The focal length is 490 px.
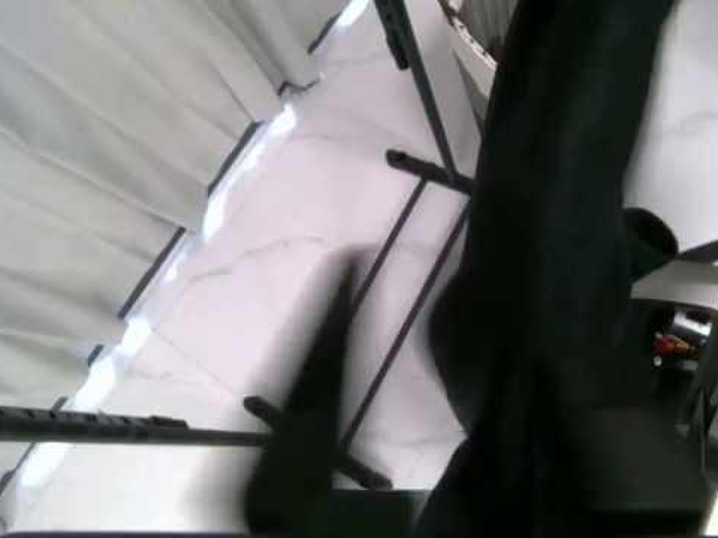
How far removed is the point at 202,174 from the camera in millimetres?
1449

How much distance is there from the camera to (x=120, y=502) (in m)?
1.25

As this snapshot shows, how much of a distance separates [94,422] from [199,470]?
2.288ft

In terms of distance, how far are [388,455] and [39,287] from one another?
939 millimetres

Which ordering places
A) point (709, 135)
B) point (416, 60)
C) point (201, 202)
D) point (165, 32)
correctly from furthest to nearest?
point (201, 202), point (165, 32), point (709, 135), point (416, 60)

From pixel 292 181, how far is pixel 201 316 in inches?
17.71

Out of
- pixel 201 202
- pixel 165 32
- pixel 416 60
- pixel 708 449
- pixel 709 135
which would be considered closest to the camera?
pixel 708 449

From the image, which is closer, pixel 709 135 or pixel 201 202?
pixel 709 135

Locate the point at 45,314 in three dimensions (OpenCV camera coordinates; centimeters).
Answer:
(-76.6, 11.2, 125.0)

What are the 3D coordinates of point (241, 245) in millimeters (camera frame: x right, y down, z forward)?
(-323, -65, 1391)

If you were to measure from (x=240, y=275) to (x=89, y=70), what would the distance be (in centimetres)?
58.8

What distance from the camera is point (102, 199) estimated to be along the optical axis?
4.208 ft

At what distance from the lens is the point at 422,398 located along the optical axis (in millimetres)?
1077

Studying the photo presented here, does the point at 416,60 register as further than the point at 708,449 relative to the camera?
Yes

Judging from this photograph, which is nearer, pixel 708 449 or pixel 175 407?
pixel 708 449

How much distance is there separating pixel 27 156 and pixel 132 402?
0.65 meters

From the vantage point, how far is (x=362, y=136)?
1381 millimetres

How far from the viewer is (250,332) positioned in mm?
1287

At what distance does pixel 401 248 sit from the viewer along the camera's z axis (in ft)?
4.00

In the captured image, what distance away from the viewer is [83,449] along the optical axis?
4.377 feet

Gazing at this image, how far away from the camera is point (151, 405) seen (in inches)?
51.76

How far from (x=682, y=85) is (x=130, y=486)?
5.495 feet

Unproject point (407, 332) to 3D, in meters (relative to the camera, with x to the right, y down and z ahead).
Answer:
(0.117, 0.149, 1.138)
